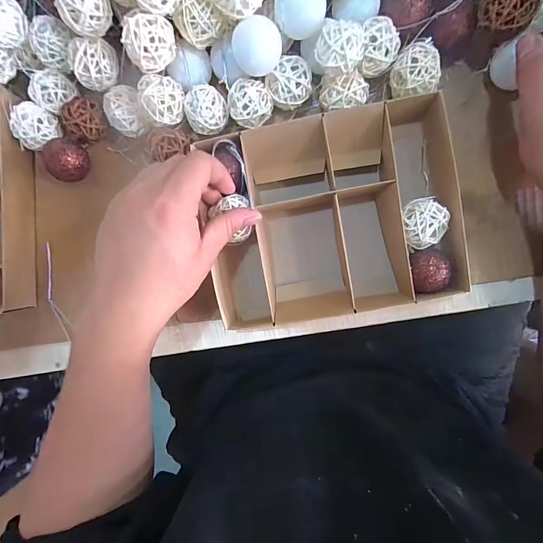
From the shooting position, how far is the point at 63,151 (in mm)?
321

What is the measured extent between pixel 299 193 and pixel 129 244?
0.17 m

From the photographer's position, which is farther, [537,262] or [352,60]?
[537,262]

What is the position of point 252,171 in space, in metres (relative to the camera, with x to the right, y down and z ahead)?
(-0.017, -0.090, 0.319)

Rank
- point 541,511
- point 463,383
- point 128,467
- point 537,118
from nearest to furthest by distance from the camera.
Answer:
point 541,511 → point 537,118 → point 128,467 → point 463,383

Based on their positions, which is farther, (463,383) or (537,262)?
(463,383)

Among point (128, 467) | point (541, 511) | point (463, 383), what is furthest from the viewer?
point (463, 383)

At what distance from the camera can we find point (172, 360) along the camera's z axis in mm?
485

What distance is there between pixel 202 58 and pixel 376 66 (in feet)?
0.48

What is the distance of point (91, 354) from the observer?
9.61 inches

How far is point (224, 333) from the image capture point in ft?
1.14

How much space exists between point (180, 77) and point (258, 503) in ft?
1.14

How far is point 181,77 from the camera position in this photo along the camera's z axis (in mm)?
306

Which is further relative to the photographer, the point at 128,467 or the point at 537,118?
the point at 128,467

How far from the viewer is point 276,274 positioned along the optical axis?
33.5 centimetres

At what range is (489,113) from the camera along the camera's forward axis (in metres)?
0.31

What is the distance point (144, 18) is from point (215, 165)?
122mm

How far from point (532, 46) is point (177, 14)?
0.26 meters

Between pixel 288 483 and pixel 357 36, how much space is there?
1.120ft

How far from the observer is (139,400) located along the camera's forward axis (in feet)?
0.89

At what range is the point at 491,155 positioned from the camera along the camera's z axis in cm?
31.4

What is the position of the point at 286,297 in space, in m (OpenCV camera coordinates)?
(0.015, 0.027, 0.336)

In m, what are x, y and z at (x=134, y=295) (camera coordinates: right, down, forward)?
(-0.093, 0.017, 0.234)
